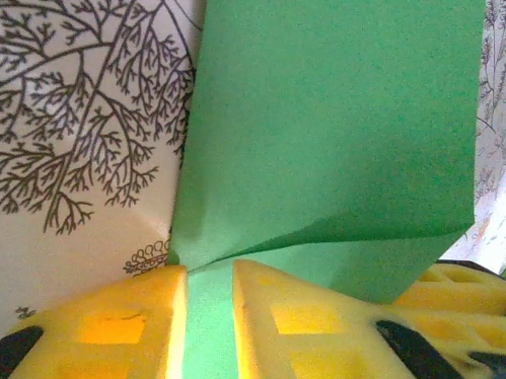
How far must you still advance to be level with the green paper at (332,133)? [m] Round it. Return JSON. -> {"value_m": 0.02}
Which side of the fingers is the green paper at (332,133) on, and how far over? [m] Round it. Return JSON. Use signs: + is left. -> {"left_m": -0.03}
